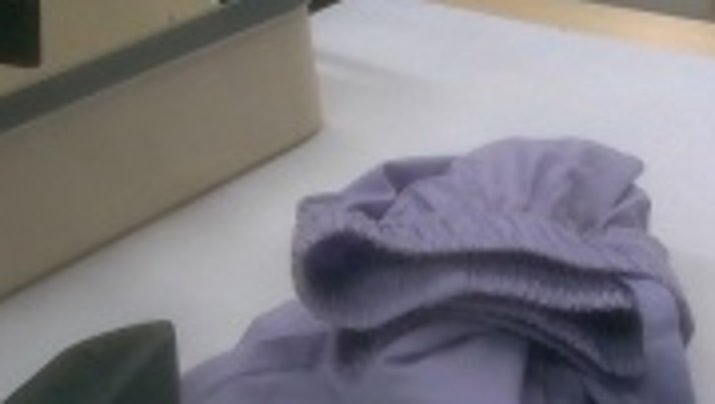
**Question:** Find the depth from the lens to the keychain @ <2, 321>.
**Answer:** no keychain visible

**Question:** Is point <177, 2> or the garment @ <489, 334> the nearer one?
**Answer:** the garment @ <489, 334>

